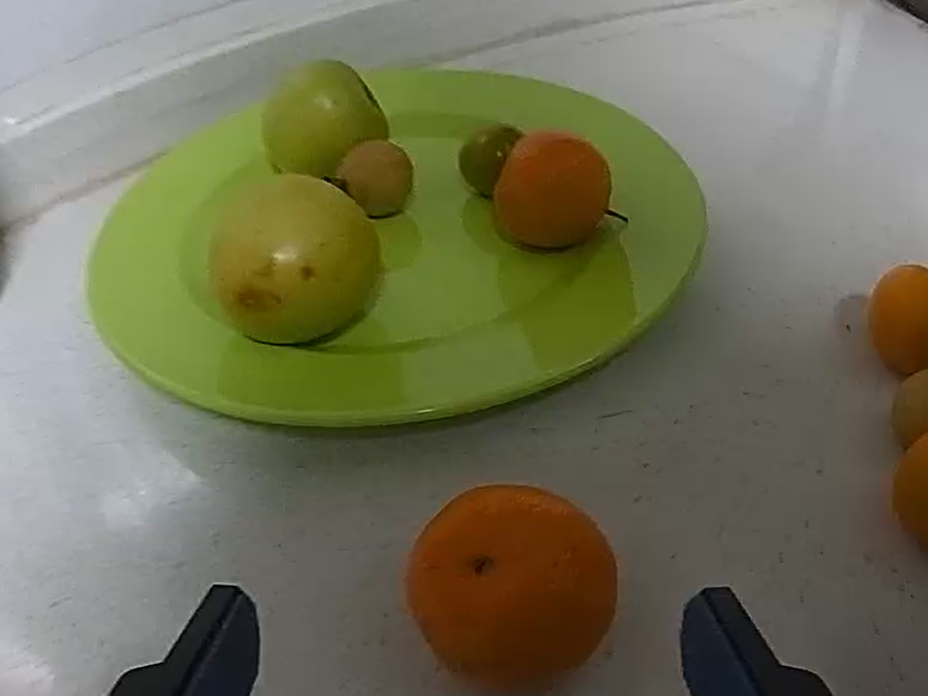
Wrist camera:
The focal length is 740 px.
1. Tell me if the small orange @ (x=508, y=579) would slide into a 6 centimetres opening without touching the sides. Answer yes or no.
Yes
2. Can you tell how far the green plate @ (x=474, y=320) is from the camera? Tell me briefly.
Depth: 22.2 centimetres.
